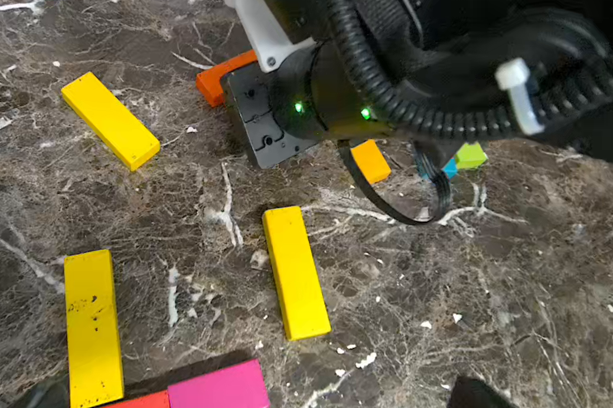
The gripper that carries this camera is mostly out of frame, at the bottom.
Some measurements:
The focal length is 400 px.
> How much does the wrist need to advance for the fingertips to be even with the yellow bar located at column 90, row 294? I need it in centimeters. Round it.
The along-axis distance from the fingertips to the yellow bar located at column 90, row 294 works out to 14 centimeters.
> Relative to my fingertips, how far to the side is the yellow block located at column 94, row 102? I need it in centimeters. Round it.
To be in line with the yellow block located at column 94, row 102, the fingertips should slide 13 centimeters to the left.
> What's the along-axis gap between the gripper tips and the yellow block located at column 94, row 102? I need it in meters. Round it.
The forward offset of the yellow block located at column 94, row 102 from the gripper's fingertips along the gripper's axis is 0.26 meters.
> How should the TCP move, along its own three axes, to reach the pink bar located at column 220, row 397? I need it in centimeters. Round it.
Measured from the fingertips in the tool frame, the pink bar located at column 220, row 397 lies 2 centimeters to the left, 14 centimeters down and 10 centimeters forward.
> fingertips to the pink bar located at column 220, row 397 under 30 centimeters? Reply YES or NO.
YES
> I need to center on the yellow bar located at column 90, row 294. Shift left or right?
In the photo, the yellow bar located at column 90, row 294 is found to the left of the gripper.
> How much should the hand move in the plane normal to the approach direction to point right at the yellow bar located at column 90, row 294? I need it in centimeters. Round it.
The alignment correction needed for the yellow bar located at column 90, row 294 in gripper coordinates is 11 centimeters to the left and 10 centimeters down.
